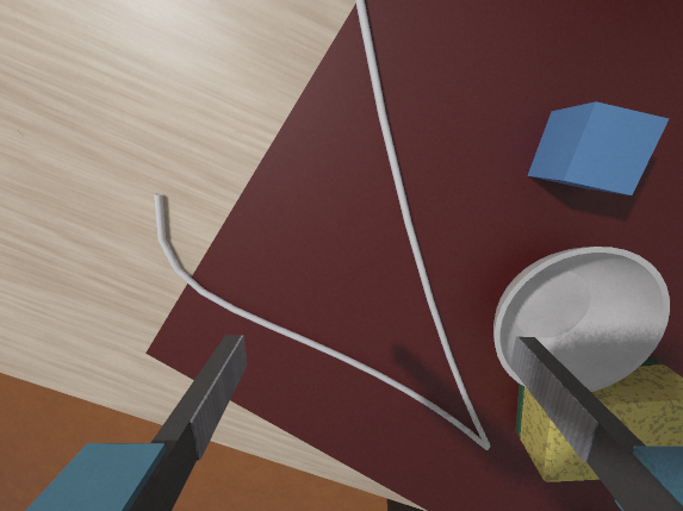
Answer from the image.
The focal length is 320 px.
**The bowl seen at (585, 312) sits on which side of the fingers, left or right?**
Right.

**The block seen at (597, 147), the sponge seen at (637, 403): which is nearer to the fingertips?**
The block.

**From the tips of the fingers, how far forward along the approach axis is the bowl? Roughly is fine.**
9 cm.

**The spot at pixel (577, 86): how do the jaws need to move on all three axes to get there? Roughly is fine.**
Right: 11 cm, up: 9 cm and forward: 9 cm.

